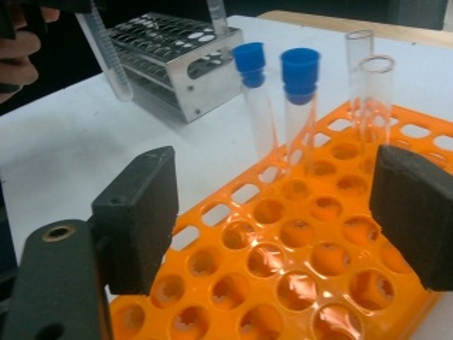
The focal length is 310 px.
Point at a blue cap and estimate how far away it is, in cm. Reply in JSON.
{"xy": [249, 61], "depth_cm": 15.4}
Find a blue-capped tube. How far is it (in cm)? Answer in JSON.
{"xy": [300, 60], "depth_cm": 12.5}
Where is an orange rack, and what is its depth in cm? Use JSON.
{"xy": [289, 271], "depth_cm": 14.7}
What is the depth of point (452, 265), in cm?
7.3
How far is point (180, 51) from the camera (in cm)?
32.9
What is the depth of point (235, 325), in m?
0.134
